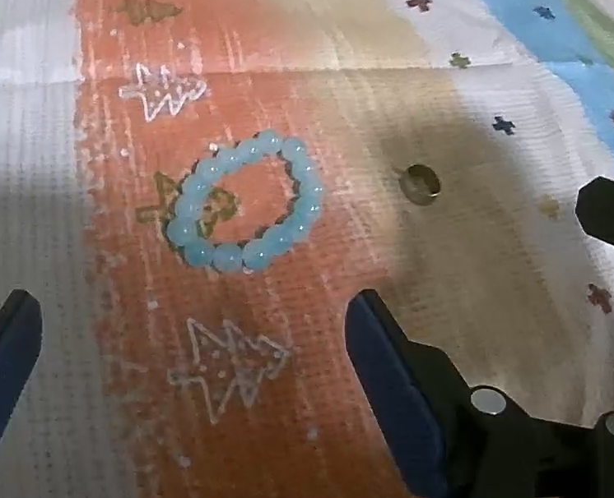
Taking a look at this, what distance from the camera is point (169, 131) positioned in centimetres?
21.8

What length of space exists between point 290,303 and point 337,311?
1.9cm

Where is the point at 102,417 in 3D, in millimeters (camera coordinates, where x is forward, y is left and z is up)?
(150, 64, -57)

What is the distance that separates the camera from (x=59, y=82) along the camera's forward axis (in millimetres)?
214

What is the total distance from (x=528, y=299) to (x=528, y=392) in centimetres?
4.5

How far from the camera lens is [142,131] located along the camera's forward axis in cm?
21.4

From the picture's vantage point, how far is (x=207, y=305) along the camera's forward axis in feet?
0.599

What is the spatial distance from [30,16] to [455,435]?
0.285 m

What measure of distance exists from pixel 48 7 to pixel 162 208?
0.511 ft

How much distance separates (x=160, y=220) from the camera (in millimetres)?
194

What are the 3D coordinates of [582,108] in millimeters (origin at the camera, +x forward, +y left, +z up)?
(319, -205, 89)

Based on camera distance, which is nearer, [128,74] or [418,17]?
[128,74]

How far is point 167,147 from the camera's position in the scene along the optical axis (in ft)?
0.702

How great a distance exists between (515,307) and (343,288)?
8.5 centimetres

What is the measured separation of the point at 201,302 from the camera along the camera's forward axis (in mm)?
182

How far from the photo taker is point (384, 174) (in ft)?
0.785

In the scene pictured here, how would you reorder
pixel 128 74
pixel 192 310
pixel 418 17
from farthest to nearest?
pixel 418 17 > pixel 128 74 > pixel 192 310

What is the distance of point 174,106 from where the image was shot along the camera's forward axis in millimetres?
227

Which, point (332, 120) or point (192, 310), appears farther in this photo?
point (332, 120)

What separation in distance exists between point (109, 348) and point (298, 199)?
3.94 inches

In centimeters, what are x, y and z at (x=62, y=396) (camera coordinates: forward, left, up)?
(14.9, 7.7, -5.2)

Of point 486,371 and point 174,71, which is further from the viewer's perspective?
point 174,71

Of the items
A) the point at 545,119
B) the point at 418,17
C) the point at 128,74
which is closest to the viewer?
the point at 128,74
